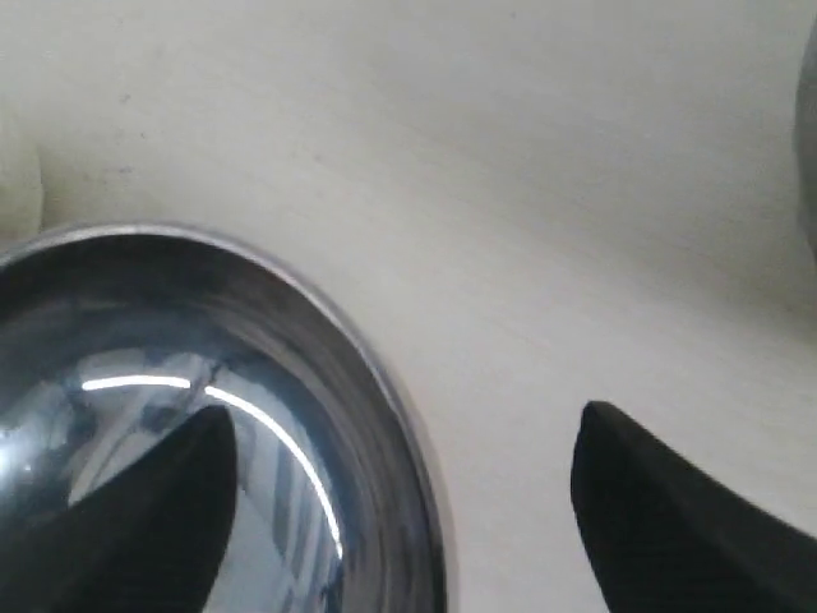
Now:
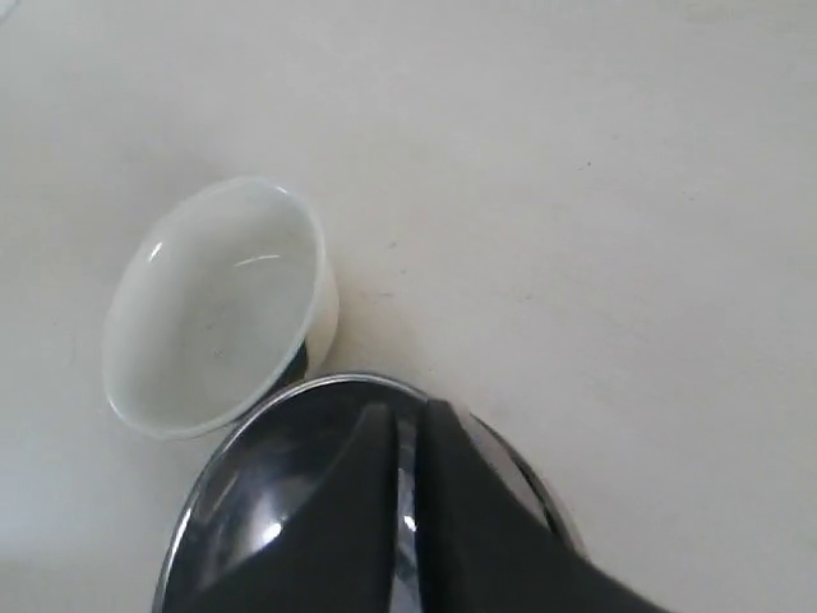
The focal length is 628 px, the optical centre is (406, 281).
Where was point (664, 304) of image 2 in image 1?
[493, 144]
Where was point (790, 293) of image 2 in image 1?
[640, 118]
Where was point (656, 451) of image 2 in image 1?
[491, 329]
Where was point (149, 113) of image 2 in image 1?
out of view
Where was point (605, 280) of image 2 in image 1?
[419, 119]
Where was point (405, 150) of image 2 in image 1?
out of view
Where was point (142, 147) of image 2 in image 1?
out of view
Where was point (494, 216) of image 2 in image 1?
[270, 44]
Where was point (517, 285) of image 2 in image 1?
[306, 134]
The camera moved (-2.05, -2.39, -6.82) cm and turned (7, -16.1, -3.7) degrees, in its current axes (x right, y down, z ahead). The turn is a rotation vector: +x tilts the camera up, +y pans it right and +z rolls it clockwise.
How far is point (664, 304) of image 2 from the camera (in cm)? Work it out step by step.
In image 1: (493, 144)
Lens distortion: small
Corrected for the turn = (493, 144) rotated by (-7, 16.1, 3.7) degrees = (689, 227)
Disparity in y = 227 - 304 = -77 px
Pixels from centre = 227 - 281 = -54 px
Depth = (focal length * move down - pixels from centre * move ahead) / disparity = (628 * (-2.39) - (-54) * (-6.82)) / (-77) = (-1500.92 - 368.28) / (-77) = -1869.2 / (-77) = 24.3 cm
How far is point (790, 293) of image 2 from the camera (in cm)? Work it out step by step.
In image 1: (640, 118)
Lens distortion: small
Corrected for the turn = (640, 118) rotated by (-7, 16.1, 3.7) degrees = (871, 202)
Disparity in y = 202 - 293 = -91 px
Pixels from centre = 202 - 281 = -79 px
Depth = (focal length * move down - pixels from centre * move ahead) / disparity = (628 * (-2.39) - (-79) * (-6.82)) / (-91) = (-1500.92 - 538.78) / (-91) = -2039.7 / (-91) = 22.4 cm
